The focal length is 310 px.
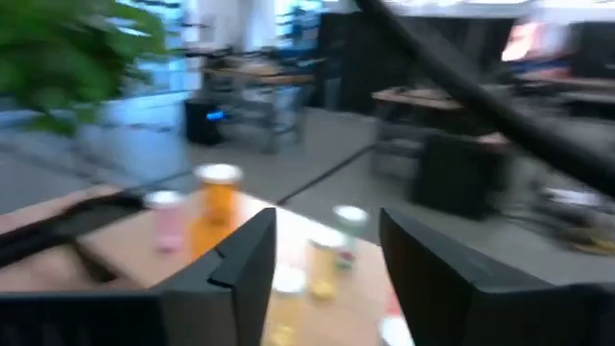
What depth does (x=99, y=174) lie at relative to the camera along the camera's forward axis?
108.96 inches

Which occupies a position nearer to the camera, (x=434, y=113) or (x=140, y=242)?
(x=140, y=242)

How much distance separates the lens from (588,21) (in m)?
2.316

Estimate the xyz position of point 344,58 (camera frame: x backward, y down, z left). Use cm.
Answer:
(-409.8, -147.7, -51.4)

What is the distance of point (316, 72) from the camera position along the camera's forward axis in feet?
14.312

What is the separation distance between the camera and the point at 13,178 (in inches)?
98.47

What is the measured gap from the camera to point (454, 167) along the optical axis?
2.412 m

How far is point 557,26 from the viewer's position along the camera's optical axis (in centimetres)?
302.1

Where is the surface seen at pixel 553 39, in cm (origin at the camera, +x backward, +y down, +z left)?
(-304.5, -128.8, -245.3)

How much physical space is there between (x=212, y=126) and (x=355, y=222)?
11.552ft

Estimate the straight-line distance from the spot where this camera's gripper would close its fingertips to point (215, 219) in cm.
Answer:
29.8

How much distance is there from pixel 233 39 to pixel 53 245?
365.8cm

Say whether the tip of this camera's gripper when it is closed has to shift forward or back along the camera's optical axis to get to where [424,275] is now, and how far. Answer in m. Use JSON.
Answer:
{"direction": "back", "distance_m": 0.031}

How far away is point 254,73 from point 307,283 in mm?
3042

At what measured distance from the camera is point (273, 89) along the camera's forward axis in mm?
3447

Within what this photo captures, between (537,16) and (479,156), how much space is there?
1.875 meters

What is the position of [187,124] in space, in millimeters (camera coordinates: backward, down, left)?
(-3637, -538, 1370)

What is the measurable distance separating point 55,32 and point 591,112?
10.784 feet

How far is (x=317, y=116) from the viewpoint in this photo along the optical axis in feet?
16.767

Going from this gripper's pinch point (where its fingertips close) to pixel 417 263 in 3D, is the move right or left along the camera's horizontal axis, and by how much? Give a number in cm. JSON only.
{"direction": "right", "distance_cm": 1.9}

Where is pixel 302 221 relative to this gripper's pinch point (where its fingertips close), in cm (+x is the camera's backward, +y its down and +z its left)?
(-29.7, 4.7, 1.5)

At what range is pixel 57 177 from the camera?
101.69 inches

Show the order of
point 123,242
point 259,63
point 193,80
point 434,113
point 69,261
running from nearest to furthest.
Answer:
point 123,242 → point 69,261 → point 434,113 → point 259,63 → point 193,80

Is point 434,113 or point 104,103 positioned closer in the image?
point 104,103

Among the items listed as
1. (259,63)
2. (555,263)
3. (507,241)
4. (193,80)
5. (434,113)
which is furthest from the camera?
(193,80)

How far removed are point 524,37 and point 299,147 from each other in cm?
256.0
